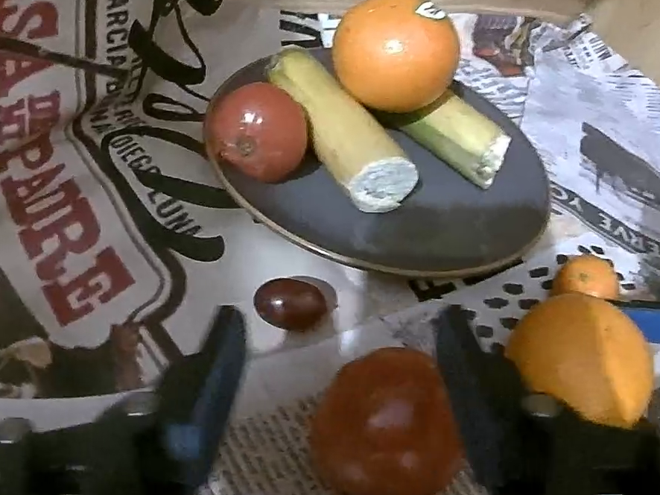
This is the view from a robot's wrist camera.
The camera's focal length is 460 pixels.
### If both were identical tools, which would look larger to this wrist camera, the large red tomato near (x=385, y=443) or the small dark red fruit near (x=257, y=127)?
The large red tomato

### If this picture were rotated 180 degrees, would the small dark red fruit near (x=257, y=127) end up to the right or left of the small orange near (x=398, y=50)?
Right

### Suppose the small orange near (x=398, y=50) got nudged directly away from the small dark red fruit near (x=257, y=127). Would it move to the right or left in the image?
Right

